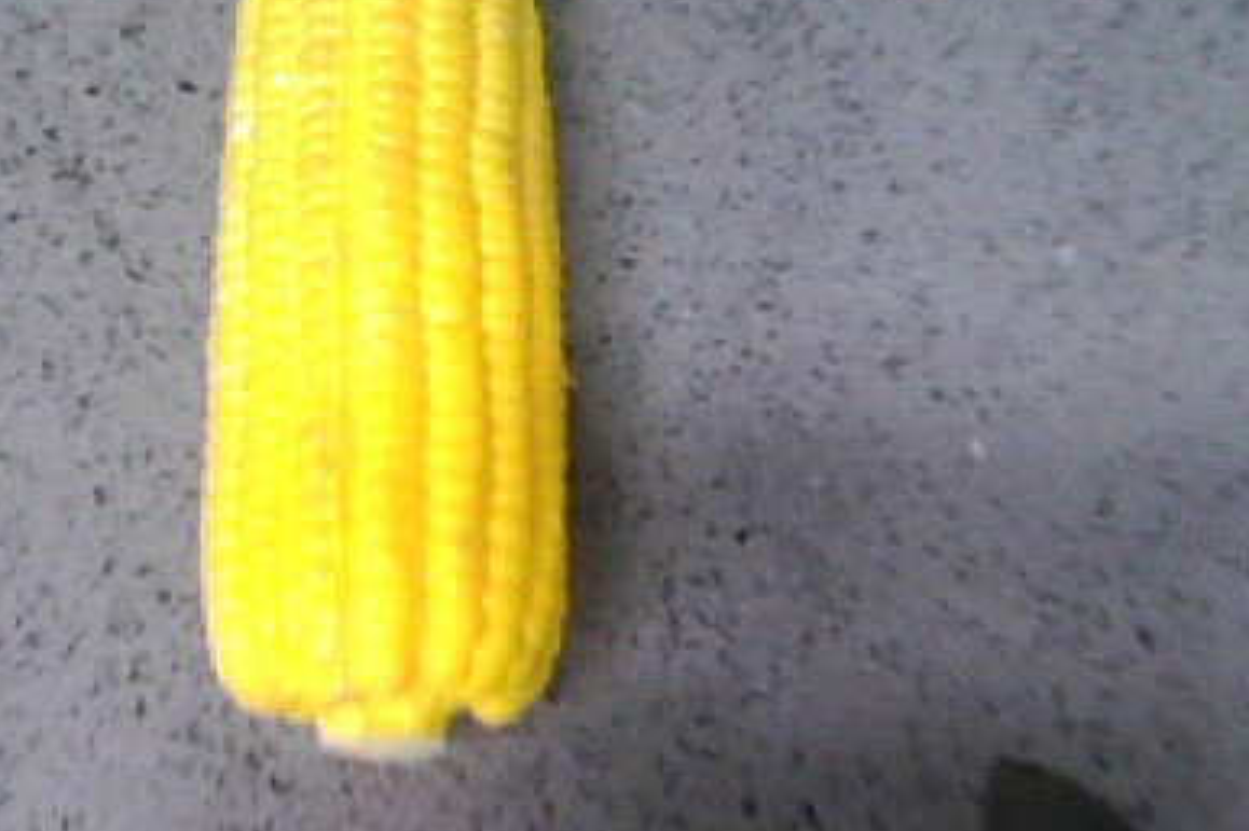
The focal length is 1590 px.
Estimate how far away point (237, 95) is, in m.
0.23
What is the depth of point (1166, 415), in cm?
25.7
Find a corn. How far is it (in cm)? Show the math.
Pixel: (386, 489)
Opposite edges: (218, 263), (558, 263)
Apparent size = 558 - 218 = 340 px
True size: about 4.8 cm
Depth = focal length * true size / apparent size = 1590 * 4.8 / 340 = 22.4 cm
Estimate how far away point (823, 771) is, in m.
0.24
